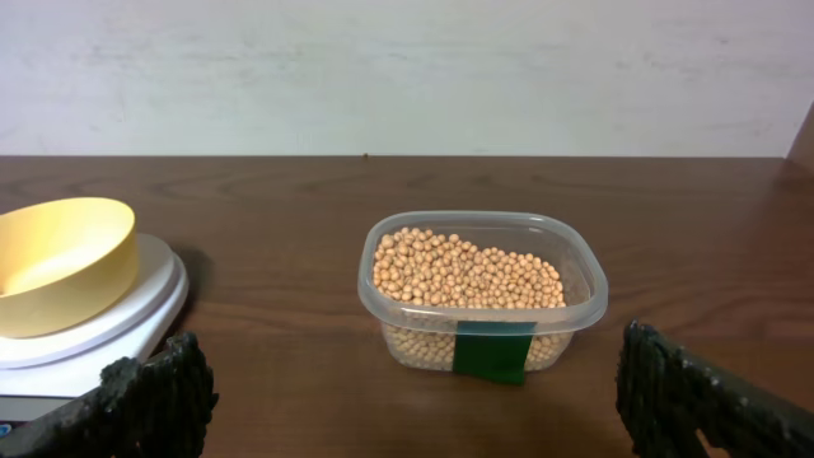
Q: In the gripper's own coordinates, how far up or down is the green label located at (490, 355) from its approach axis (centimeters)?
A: Down: 11.5 centimeters.
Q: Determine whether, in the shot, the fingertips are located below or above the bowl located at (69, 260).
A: Below.
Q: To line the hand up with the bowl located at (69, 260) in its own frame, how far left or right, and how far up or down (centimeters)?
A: Left: 26.8 centimeters / down: 8.9 centimeters.
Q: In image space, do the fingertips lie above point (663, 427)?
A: Yes.
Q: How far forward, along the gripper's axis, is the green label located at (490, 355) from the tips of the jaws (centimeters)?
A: 13.6 centimeters.
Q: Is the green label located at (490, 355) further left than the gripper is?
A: No.
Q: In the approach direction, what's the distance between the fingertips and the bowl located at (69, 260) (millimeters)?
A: 212 millimeters.
